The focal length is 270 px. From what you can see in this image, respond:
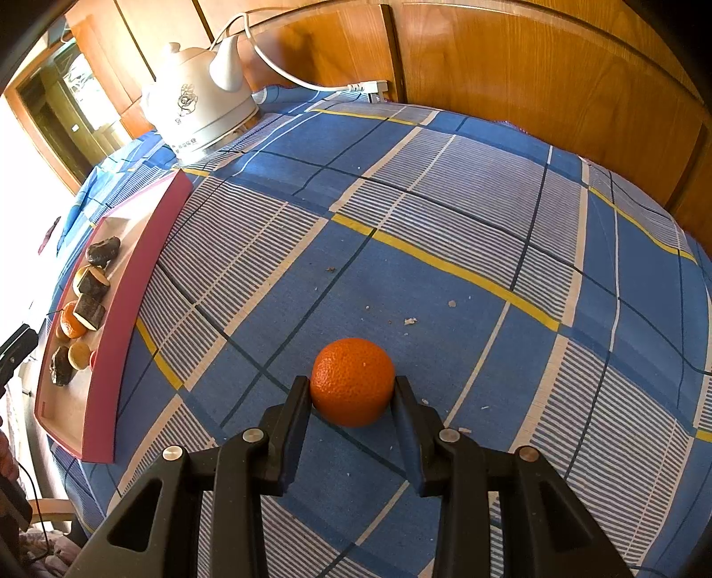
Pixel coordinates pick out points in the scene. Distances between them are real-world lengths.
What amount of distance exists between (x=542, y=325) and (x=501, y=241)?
60 mm

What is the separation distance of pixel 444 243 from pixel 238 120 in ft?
1.096

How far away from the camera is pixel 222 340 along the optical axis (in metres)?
0.158

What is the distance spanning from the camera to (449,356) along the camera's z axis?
13.1 cm

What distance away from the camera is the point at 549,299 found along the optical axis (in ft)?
0.428

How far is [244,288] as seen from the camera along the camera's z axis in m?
0.172

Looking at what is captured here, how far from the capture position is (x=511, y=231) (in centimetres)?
15.5

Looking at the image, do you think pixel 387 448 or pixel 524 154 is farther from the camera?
pixel 524 154

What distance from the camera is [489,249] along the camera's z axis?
0.153 m

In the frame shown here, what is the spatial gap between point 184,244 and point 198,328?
0.093m

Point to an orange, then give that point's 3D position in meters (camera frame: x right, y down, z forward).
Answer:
(353, 381), at (0.001, 0.027, 0.103)

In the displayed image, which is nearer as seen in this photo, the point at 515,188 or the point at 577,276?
the point at 577,276

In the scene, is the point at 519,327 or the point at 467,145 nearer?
the point at 519,327

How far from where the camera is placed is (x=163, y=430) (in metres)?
0.133

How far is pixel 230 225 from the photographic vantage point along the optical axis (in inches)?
8.07

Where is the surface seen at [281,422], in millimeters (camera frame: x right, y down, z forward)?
(-23, 37, 83)

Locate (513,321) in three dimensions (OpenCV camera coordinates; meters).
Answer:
(0.089, 0.006, 0.131)

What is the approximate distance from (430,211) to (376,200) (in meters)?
0.040
